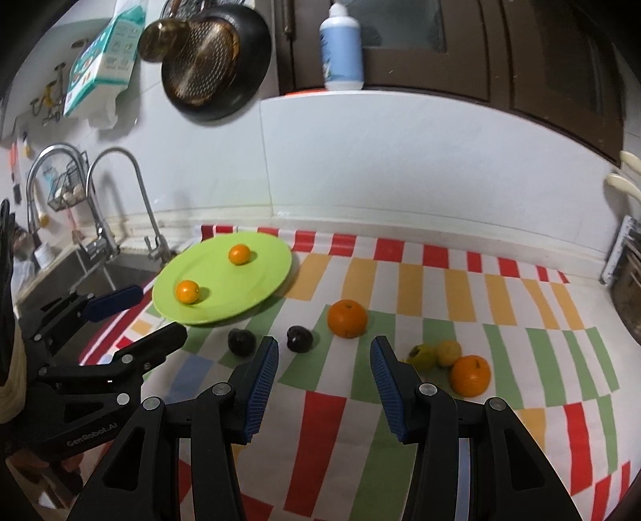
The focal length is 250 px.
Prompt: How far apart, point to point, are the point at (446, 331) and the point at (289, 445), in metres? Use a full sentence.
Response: The straight-line distance between the point at (446, 331) and the point at (289, 445) is 0.201 metres.

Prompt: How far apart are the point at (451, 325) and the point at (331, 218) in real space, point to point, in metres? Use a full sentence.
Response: The point at (451, 325) and the point at (331, 218) are 0.248 metres apart.

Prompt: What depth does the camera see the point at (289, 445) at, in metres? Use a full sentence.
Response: Looking through the camera, the point at (289, 445) is about 0.163 metres away.

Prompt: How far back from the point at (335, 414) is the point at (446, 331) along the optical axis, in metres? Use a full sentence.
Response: The point at (446, 331) is more remote from the camera than the point at (335, 414) by 0.064 metres.

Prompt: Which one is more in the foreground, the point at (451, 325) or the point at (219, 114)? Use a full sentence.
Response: Out of the point at (451, 325) and the point at (219, 114), closest to the camera is the point at (451, 325).

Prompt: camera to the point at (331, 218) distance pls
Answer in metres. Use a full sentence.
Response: The camera is separated from the point at (331, 218) by 0.398 metres.

